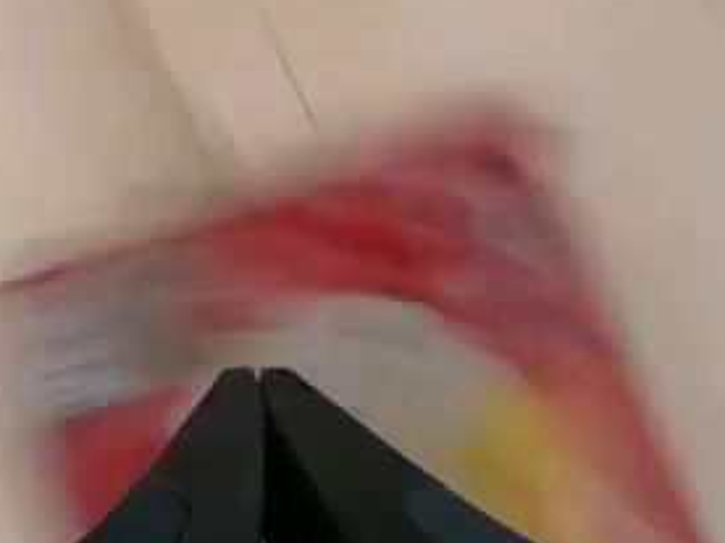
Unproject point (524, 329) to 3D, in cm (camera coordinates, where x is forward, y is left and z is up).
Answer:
(15.2, -2.6, -1.0)

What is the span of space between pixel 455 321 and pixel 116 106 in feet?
0.239

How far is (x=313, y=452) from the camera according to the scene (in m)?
0.081

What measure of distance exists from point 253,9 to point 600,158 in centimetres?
6.6

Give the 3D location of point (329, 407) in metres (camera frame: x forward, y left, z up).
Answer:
(0.093, 0.004, -0.015)

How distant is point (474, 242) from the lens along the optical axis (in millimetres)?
152

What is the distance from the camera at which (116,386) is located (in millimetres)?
151

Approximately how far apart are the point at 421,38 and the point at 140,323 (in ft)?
0.236

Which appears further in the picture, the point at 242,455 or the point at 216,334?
the point at 216,334

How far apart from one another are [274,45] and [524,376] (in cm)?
7.2

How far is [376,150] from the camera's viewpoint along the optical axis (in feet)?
0.503

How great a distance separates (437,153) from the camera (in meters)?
0.153

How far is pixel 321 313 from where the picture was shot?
152 mm

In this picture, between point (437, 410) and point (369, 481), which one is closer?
point (369, 481)

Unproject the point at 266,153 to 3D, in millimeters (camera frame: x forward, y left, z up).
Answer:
(154, 18, 21)

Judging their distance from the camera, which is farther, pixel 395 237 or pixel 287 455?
pixel 395 237

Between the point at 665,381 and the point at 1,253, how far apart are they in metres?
0.118

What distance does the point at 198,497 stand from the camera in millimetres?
69

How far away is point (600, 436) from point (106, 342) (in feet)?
0.282

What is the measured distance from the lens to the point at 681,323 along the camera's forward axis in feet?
0.497

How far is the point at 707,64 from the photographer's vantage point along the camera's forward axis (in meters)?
0.154
